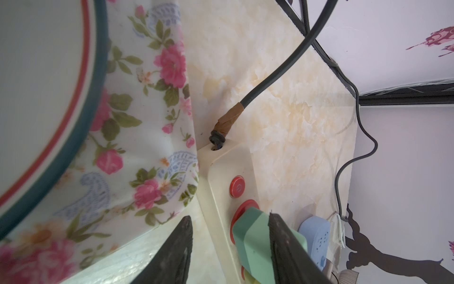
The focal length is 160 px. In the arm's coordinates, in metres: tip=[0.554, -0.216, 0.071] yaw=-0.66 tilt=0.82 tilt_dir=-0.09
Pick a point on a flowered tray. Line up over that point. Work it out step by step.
Flowered tray: at (126, 184)
Spot straight below the gripper: (188, 198)
Gap right in the image ≈ -0.043 m
Gap up in the image ≈ 0.022 m
Image right, in the arm's axes = (cos(yaw), sin(yaw)) = (cos(-0.66), sin(-0.66)) = (0.790, -0.613)
Image up, in the arm's axes = (-sin(yaw), cos(yaw)) = (0.613, 0.790)
Move = gap right × image right + gap up × image up = -0.043 × (0.790, -0.613) + 0.022 × (0.613, 0.790) = (-0.020, 0.044) m
Target = tip + move = (0.554, -0.216) + (-0.020, 0.044) = (0.534, -0.172) m
Distance to move = √((-0.020)² + 0.044²) = 0.048 m
Lined up already (within 0.02 m)? 0.048 ≥ 0.02, so no
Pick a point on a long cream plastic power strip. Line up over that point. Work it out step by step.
Long cream plastic power strip: at (226, 163)
Spot straight below the gripper: (188, 198)
Gap right in the image ≈ 0.016 m
Gap up in the image ≈ 0.031 m
Image right, in the arm's axes = (cos(yaw), sin(yaw)) = (cos(-0.66), sin(-0.66)) = (0.790, -0.613)
Image up, in the arm's axes = (-sin(yaw), cos(yaw)) = (0.613, 0.790)
Move = gap right × image right + gap up × image up = 0.016 × (0.790, -0.613) + 0.031 × (0.613, 0.790) = (0.032, 0.015) m
Target = tip + move = (0.554, -0.216) + (0.032, 0.015) = (0.586, -0.201) m
Distance to move = √(0.032² + 0.015²) = 0.035 m
Lined up already (within 0.02 m)? 0.035 ≥ 0.02, so no
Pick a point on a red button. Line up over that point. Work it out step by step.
Red button: at (237, 184)
Spot straight below the gripper: (188, 198)
Gap right in the image ≈ 0.027 m
Gap up in the image ≈ 0.013 m
Image right, in the arm's axes = (cos(yaw), sin(yaw)) = (cos(-0.66), sin(-0.66)) = (0.790, -0.613)
Image up, in the arm's axes = (-sin(yaw), cos(yaw)) = (0.613, 0.790)
Move = gap right × image right + gap up × image up = 0.027 × (0.790, -0.613) + 0.013 × (0.613, 0.790) = (0.029, -0.006) m
Target = tip + move = (0.554, -0.216) + (0.029, -0.006) = (0.583, -0.222) m
Distance to move = √(0.029² + (-0.006)²) = 0.030 m
Lined up already (within 0.02 m)? 0.030 ≥ 0.02, so no
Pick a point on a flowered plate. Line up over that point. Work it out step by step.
Flowered plate: at (52, 33)
Spot straight below the gripper: (188, 198)
Gap right in the image ≈ -0.070 m
Gap up in the image ≈ 0.091 m
Image right, in the arm's axes = (cos(yaw), sin(yaw)) = (cos(-0.66), sin(-0.66)) = (0.790, -0.613)
Image up, in the arm's axes = (-sin(yaw), cos(yaw)) = (0.613, 0.790)
Move = gap right × image right + gap up × image up = -0.070 × (0.790, -0.613) + 0.091 × (0.613, 0.790) = (0.000, 0.115) m
Target = tip + move = (0.554, -0.216) + (0.000, 0.115) = (0.554, -0.101) m
Distance to move = √(0.000² + 0.115²) = 0.115 m
Lined up already (within 0.02 m)? 0.115 ≥ 0.02, so no
